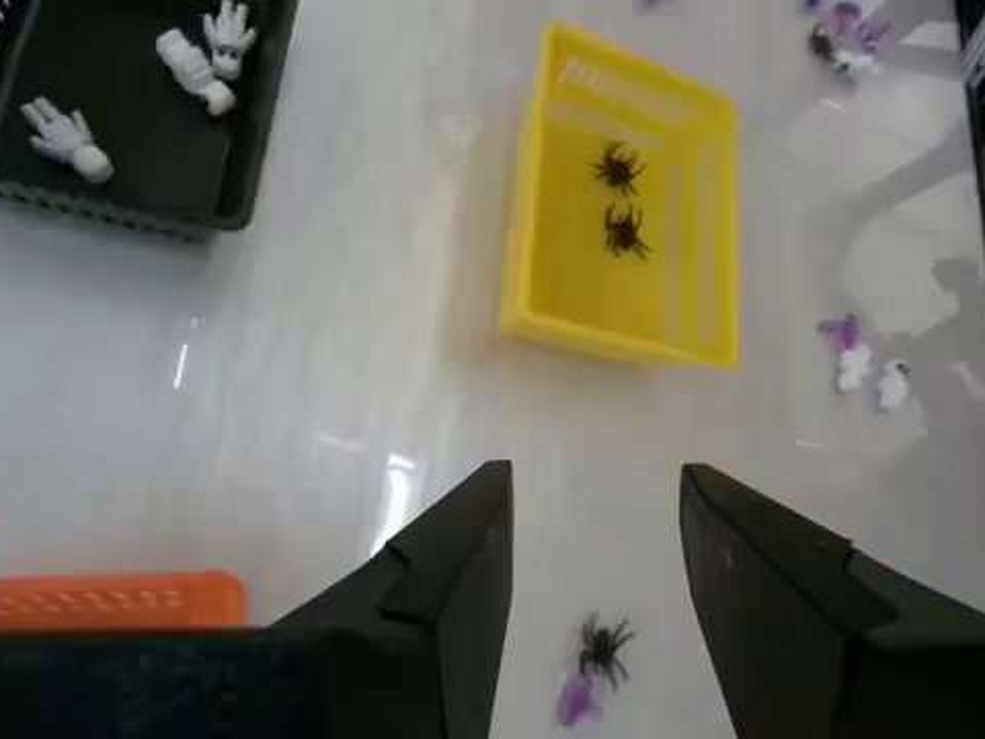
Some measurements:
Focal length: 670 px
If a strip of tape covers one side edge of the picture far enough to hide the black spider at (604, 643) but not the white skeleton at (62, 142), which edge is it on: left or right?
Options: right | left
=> right
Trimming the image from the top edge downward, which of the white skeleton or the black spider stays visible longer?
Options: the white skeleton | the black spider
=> the black spider
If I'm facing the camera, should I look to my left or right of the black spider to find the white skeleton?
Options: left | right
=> right
